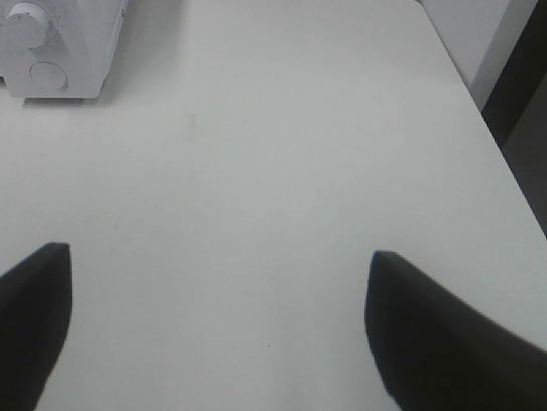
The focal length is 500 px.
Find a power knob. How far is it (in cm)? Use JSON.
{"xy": [29, 27], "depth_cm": 44.7}
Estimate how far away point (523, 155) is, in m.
1.165
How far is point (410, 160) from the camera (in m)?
0.485
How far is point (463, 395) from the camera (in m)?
0.082
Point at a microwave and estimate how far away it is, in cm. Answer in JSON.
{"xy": [22, 5], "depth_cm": 44.5}
